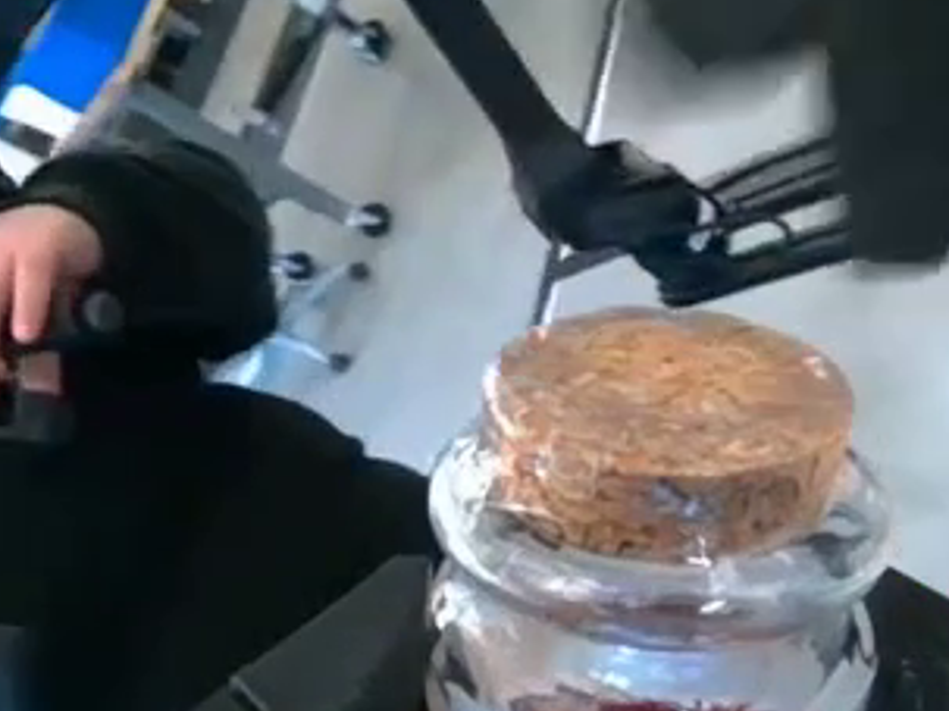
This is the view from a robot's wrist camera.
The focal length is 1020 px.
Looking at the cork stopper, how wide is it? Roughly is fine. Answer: about 3 cm
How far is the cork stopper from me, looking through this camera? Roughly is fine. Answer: about 8 cm
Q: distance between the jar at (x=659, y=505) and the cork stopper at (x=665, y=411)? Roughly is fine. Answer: about 1 cm
